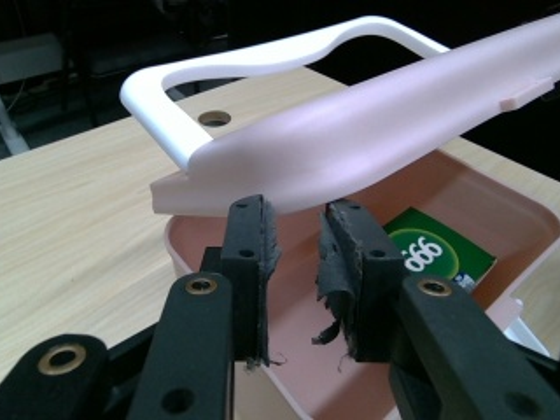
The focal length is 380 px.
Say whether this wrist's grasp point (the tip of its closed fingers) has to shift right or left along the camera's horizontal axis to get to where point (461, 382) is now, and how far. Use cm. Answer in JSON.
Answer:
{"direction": "right", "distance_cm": 1.9}

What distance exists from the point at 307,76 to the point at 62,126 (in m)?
1.396

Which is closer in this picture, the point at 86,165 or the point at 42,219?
the point at 42,219

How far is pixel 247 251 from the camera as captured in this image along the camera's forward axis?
0.078 m

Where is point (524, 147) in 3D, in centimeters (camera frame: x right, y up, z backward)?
(54.8, 14.0, -87.5)

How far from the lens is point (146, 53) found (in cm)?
127.3

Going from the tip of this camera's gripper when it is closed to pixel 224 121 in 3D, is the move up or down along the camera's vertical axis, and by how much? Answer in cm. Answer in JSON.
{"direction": "up", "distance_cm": 14.4}

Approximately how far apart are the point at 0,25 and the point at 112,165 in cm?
143.5

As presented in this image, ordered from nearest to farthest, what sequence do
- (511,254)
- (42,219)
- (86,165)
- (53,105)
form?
(511,254), (42,219), (86,165), (53,105)

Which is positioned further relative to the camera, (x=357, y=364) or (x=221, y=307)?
(x=357, y=364)

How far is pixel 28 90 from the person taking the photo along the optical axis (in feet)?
5.686

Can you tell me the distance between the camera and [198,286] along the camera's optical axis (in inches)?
2.76

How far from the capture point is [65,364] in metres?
0.056

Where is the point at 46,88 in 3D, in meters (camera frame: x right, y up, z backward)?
(-1.132, 0.590, -1.778)

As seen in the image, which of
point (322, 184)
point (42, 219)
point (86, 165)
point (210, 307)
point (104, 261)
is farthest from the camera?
point (86, 165)

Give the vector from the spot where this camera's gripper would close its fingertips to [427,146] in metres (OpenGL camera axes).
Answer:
(0.047, 0.030, -0.020)

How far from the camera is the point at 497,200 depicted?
0.279 meters

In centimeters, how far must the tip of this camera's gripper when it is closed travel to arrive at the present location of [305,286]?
24.1

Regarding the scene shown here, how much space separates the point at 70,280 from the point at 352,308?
1.097 feet

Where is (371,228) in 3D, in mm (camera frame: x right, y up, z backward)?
(21, -4, -88)

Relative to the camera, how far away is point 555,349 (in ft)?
1.048

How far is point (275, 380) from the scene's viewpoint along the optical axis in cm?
16.0

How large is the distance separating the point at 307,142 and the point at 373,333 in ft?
0.159

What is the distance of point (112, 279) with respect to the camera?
1.130 feet

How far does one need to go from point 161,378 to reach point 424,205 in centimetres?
31.0

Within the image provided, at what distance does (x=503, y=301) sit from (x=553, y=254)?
0.261m

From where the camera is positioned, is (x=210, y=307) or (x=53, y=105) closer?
(x=210, y=307)
